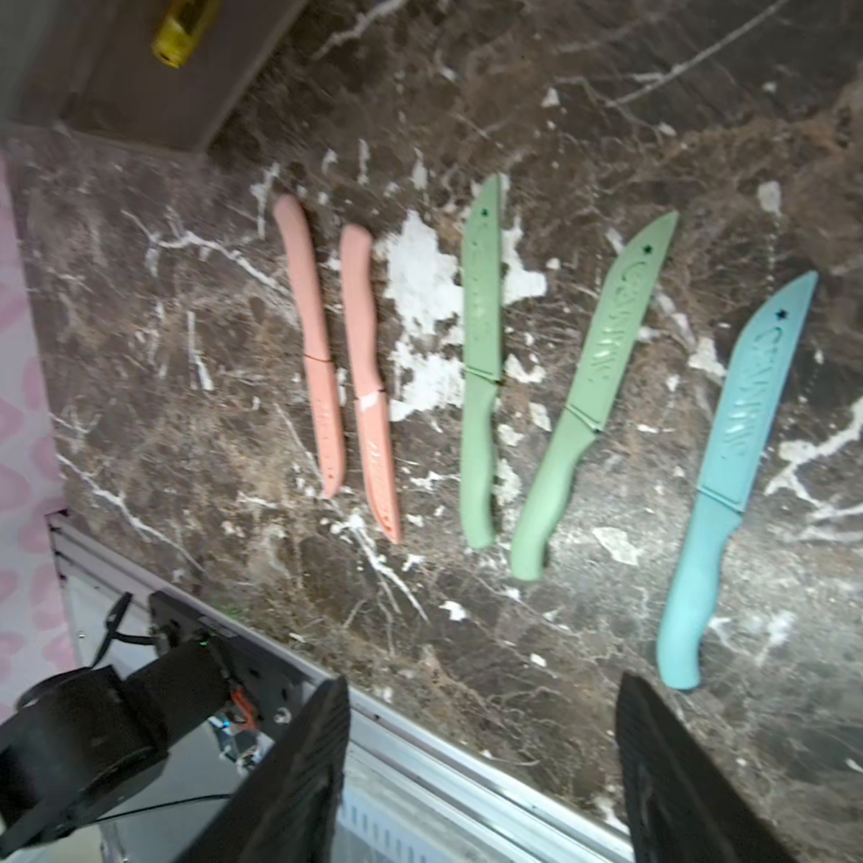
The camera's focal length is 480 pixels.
[request] To bring the teal fruit knife at (764, 352) to the pink knife at (290, 217), should the robot move it toward the left or the right side of the image?
[reply] left
[request] Picture-wise, is the pink knife at (290, 217) up or down from the teal fruit knife at (764, 352)?
[reply] up
[request] What is the depth of the pink knife at (290, 217) relative to the teal fruit knife at (764, 352), as seen from the camera: closer or farther?
[reply] farther
